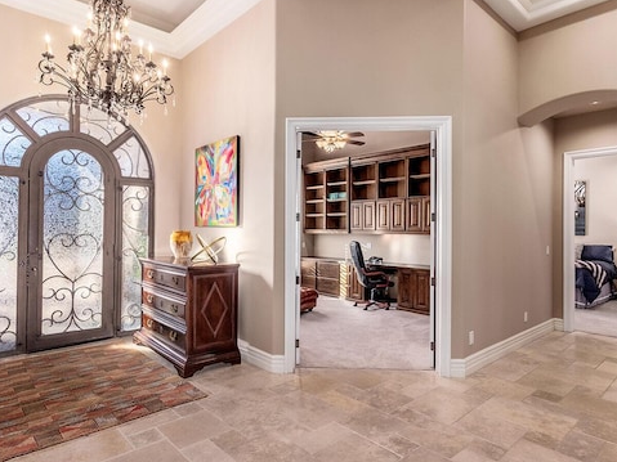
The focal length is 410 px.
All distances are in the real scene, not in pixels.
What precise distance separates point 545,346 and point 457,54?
139 inches

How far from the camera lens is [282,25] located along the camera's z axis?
3925 mm

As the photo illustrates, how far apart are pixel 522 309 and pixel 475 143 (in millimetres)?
2204

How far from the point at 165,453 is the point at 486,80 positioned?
4330 mm

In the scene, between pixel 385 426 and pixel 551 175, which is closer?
pixel 385 426

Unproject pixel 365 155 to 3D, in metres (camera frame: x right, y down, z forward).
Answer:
(1.07, -1.45, 7.81)

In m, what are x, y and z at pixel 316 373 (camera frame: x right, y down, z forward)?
(0.07, 1.37, 3.97)

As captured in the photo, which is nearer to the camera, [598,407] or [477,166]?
[598,407]

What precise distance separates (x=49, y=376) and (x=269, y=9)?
4.09 metres

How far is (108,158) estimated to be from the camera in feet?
16.3

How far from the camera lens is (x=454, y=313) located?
3.94 m

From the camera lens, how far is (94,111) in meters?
4.84

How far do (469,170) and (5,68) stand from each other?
4.91 meters

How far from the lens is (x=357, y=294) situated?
7767 millimetres

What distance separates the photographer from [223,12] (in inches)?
176

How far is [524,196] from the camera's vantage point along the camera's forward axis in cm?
500

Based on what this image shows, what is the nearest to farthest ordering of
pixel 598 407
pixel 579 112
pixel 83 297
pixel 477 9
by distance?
pixel 598 407, pixel 477 9, pixel 83 297, pixel 579 112

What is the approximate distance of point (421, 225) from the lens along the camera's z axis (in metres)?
6.84

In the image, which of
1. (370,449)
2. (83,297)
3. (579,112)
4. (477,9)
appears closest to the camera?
(370,449)

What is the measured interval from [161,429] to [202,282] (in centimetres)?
140

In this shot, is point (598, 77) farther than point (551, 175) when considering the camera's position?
No

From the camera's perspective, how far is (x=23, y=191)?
4378 mm

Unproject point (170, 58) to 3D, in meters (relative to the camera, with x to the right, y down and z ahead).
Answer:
(-1.87, -2.34, 5.44)
